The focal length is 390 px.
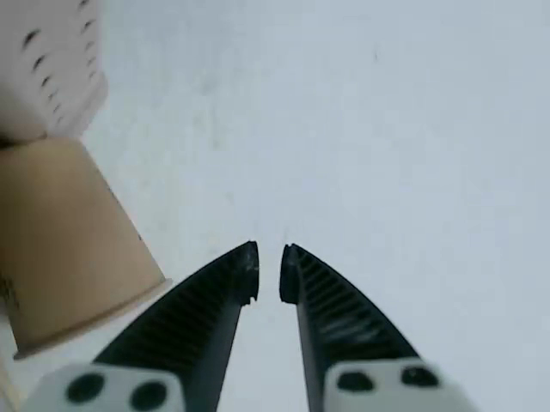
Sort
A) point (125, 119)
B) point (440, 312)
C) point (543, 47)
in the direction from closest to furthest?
point (125, 119) < point (440, 312) < point (543, 47)

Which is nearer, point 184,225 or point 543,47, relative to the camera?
point 184,225

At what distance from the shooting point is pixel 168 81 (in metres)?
0.252

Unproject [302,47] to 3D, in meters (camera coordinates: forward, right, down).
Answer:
(0.295, 0.025, -0.115)

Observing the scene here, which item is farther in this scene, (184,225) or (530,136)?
(530,136)

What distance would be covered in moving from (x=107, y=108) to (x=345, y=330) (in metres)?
0.203

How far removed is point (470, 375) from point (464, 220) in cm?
12.5

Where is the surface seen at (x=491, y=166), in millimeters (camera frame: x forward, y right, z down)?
(348, 197, -31)

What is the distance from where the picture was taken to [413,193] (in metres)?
0.311

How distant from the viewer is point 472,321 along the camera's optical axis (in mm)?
320

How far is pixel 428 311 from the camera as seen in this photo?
30.4 centimetres

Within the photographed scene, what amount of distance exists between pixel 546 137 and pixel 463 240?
0.155 metres

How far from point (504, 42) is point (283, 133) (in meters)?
0.256

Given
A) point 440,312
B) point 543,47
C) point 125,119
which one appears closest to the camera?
point 125,119

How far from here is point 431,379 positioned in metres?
0.076

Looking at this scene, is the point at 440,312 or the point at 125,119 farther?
the point at 440,312

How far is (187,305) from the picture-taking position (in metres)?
0.103

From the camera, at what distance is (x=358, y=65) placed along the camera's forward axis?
12.18 inches

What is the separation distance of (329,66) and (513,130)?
0.639 feet

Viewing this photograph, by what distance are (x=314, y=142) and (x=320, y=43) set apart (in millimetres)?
80

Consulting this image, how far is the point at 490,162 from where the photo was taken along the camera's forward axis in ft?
1.139

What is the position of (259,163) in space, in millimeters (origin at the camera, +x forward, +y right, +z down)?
(267, -8, -26)

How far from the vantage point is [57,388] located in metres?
0.072
